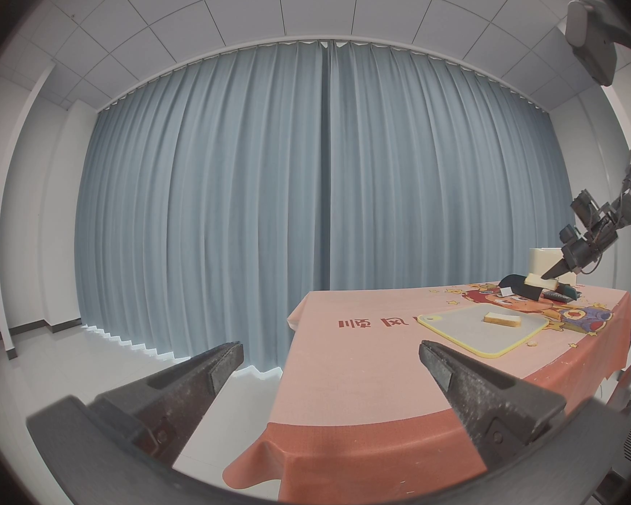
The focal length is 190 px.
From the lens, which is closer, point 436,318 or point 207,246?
point 436,318

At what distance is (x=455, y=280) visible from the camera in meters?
1.178

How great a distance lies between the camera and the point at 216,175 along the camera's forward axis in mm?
1231

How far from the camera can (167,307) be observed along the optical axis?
4.110 ft

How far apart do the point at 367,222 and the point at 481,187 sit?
106.0cm

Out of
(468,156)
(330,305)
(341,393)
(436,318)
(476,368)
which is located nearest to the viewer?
(476,368)

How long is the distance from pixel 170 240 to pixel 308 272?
3.589 feet

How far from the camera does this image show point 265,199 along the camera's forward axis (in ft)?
3.963

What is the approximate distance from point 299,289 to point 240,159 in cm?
99.1

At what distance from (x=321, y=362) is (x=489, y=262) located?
65.48 inches

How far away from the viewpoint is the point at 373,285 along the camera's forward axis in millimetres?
1226

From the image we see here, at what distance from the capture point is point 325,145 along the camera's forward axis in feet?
3.896

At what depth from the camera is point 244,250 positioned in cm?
124.8

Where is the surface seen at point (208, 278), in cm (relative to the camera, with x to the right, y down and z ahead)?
(-76.5, 18.3, 124.7)

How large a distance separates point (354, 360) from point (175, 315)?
1.586 meters

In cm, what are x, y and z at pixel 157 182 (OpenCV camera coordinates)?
(-131.1, -58.0, 124.1)

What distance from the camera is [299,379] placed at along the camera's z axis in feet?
0.664

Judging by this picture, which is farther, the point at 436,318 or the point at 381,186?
the point at 381,186

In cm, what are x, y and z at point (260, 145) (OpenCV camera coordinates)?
(-38.5, -74.0, 118.4)

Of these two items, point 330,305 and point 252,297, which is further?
point 252,297

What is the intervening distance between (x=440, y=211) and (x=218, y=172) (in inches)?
63.44

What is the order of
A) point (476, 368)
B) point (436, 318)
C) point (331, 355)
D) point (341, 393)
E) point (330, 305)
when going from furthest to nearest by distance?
point (330, 305), point (436, 318), point (331, 355), point (341, 393), point (476, 368)

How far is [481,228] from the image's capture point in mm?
1163
